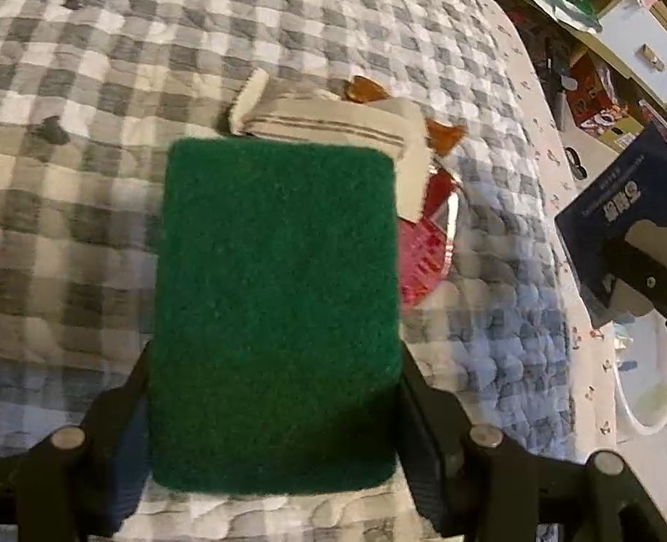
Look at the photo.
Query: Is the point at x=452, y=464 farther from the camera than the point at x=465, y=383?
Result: no
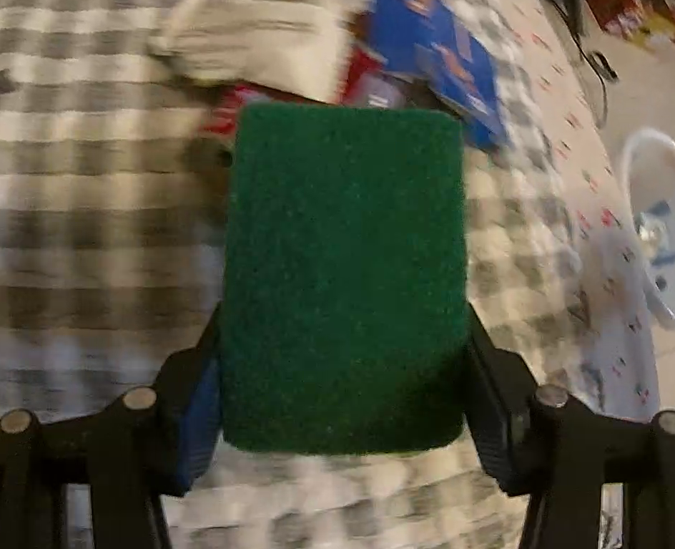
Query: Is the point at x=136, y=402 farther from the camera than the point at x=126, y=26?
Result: no
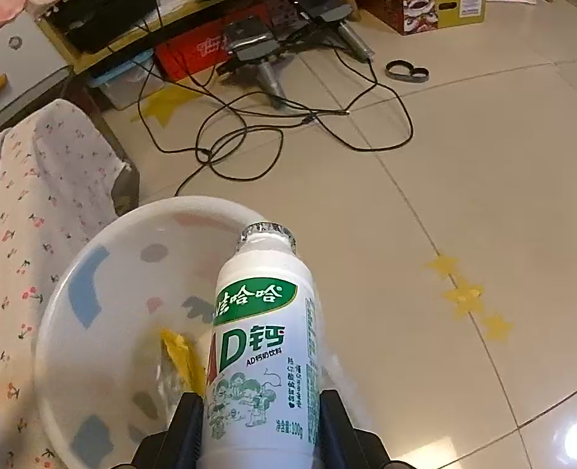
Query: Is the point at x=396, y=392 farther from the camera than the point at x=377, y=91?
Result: no
